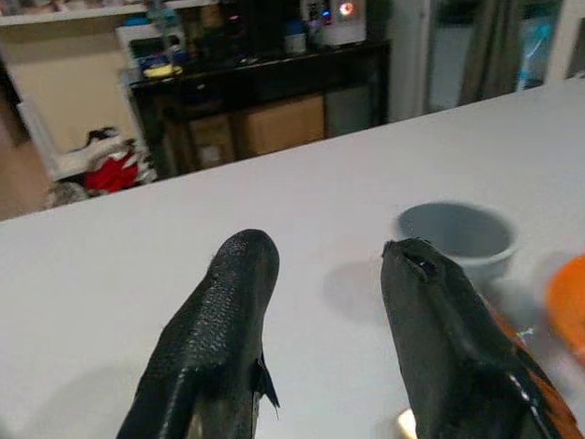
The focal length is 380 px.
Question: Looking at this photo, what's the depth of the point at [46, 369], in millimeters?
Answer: around 301 mm

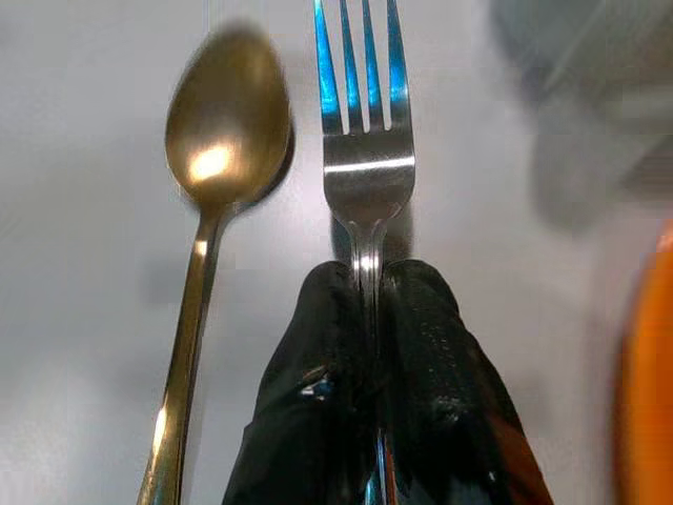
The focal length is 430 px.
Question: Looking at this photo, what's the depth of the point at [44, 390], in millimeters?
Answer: around 115 mm

